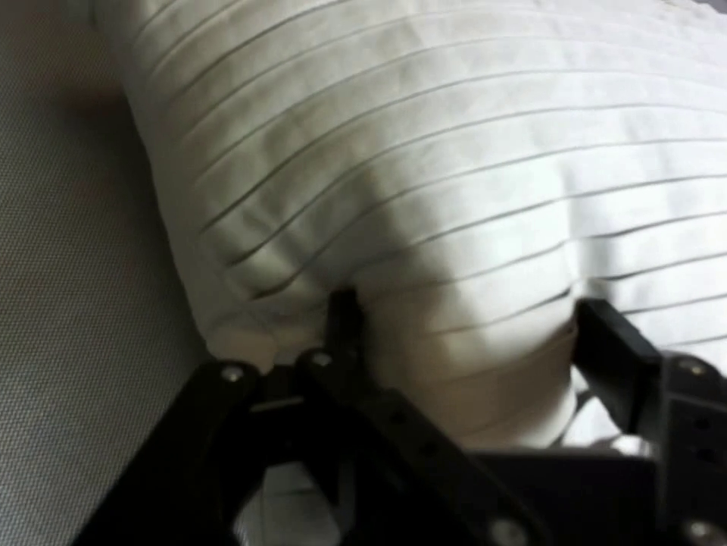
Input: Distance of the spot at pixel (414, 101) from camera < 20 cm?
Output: Yes
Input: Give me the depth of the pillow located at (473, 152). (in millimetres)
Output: 147 mm
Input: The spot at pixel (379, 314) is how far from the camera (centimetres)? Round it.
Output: 15 cm
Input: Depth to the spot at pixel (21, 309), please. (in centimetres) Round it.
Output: 21 cm
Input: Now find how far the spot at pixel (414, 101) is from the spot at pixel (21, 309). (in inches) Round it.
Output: 6 in
